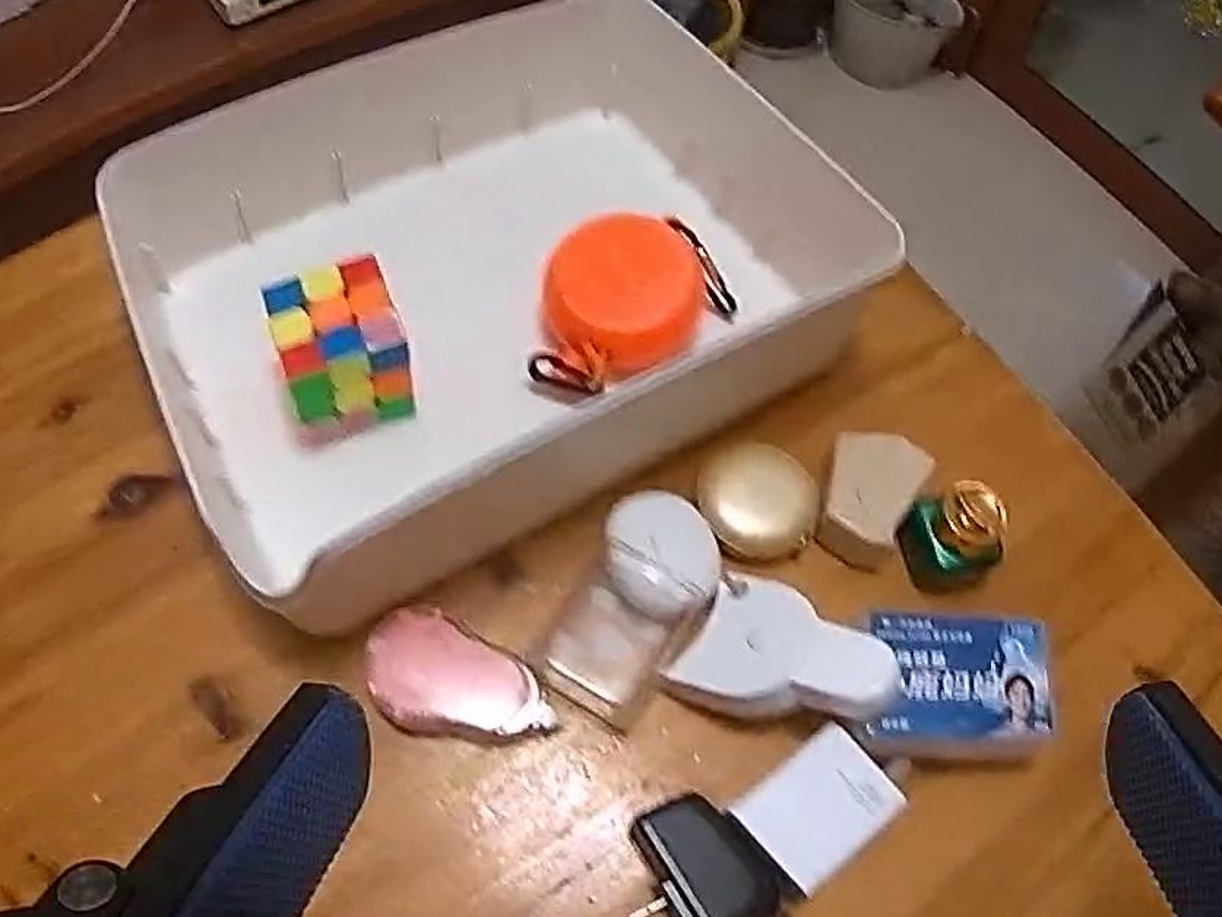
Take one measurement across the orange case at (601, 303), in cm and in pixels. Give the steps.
Physical size ≈ 7.6 cm
Endpoints: (549, 329), (696, 256)
Apparent size = √((696 − 549)² + (329 − 256)²) = 164 px
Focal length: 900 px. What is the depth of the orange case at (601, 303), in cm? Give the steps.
Distance = focal length × physical size / apparent size = 900 × 7.6 / 164 = 41.7 cm
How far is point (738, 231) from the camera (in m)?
0.486
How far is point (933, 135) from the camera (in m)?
1.670
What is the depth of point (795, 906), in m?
0.314
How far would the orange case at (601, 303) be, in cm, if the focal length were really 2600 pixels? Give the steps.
Distance = focal length × physical size / apparent size = 2600 × 7.6 / 164 = 120.5 cm
